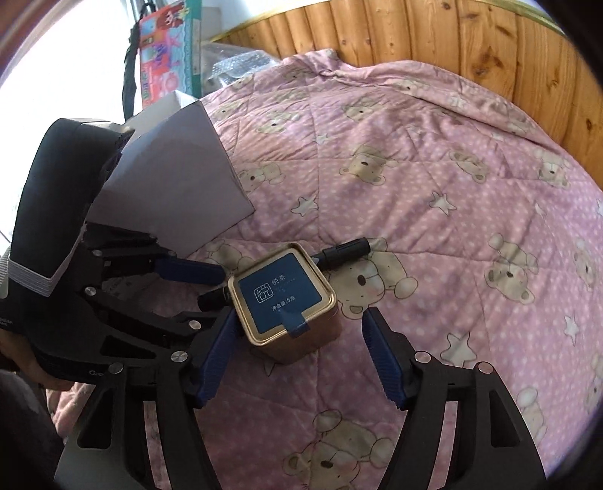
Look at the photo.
How much distance separates the camera from the spot at (290,389)? Use mm.
Answer:
126
From where this photo was taken, how far away is the spot at (442,385)? Use mm.
Answer:
56
how about the spot at (253,379), is it farther than 80 millimeters from the camera
(Y/N)
Answer:
Y.
The spot at (196,249) nearer to the lens than the spot at (400,419)? (Y/N)
Answer:
N.
